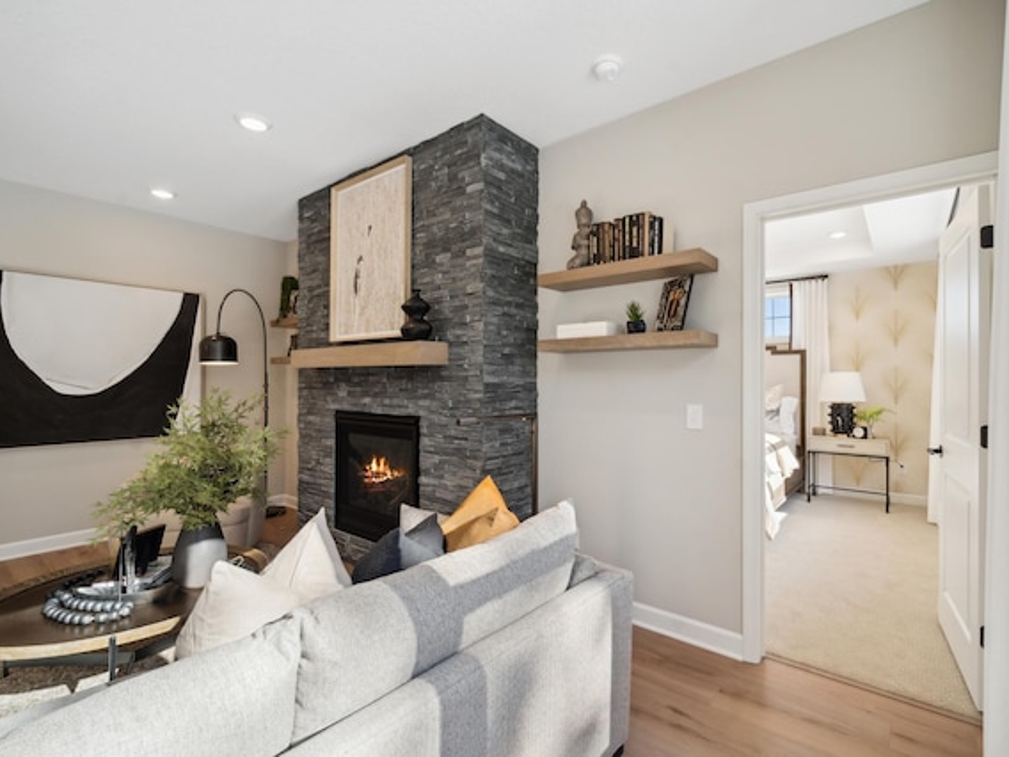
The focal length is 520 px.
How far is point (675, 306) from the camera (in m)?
2.52
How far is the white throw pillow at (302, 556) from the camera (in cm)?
143.8
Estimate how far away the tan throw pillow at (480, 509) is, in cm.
179.2
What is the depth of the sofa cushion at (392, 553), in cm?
139.8
